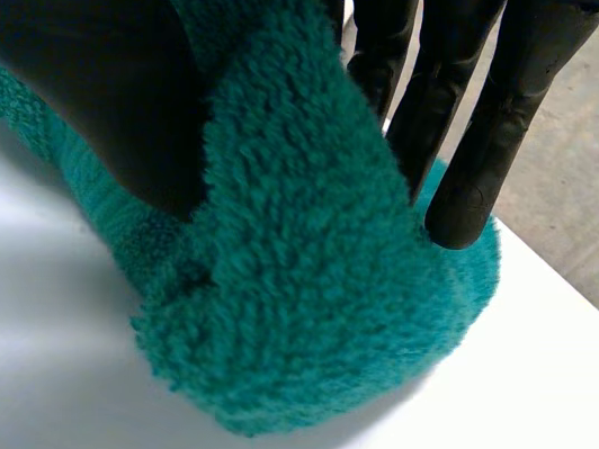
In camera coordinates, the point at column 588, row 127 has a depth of 534 millimetres.
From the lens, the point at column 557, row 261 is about 541 millimetres away.
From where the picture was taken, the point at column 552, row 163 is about 559 millimetres away.
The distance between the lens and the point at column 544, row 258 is 552 millimetres.
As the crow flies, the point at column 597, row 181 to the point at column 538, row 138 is 93 millimetres.
